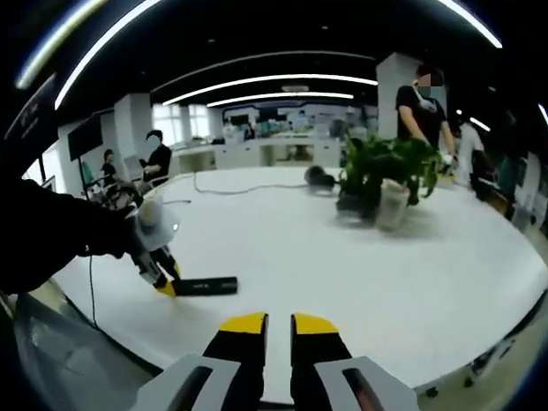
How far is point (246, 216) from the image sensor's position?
596mm

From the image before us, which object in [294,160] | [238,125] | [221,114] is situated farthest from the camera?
[221,114]

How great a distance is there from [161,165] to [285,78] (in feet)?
11.378

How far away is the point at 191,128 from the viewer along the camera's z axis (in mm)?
4547

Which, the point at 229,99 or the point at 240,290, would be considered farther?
the point at 229,99

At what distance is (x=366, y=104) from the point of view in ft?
11.624

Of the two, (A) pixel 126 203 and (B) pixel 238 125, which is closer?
(A) pixel 126 203

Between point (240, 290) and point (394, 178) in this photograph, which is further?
point (394, 178)

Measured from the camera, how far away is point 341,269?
358 millimetres

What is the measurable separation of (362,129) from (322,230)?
9.773 feet

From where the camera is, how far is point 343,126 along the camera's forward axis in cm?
282.3

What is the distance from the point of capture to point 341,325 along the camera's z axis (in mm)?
238

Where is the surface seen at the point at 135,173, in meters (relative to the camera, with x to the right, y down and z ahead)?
(-2.609, -0.677, 2.794)

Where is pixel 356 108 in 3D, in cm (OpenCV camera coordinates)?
(189.0, -228.9, 361.6)

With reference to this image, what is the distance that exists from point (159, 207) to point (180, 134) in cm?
517.5

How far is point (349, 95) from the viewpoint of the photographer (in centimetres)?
367.6

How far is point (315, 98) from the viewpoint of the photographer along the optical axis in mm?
3987

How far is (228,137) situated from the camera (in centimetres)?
281.6

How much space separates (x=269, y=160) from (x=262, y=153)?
0.335 metres

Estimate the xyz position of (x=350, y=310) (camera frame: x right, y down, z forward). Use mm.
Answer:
(132, 177, 264)

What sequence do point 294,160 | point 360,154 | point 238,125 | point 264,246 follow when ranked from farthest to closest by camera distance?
point 238,125 > point 294,160 > point 360,154 > point 264,246

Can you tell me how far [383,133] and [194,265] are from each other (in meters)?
3.346

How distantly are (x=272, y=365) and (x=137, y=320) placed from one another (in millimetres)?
269
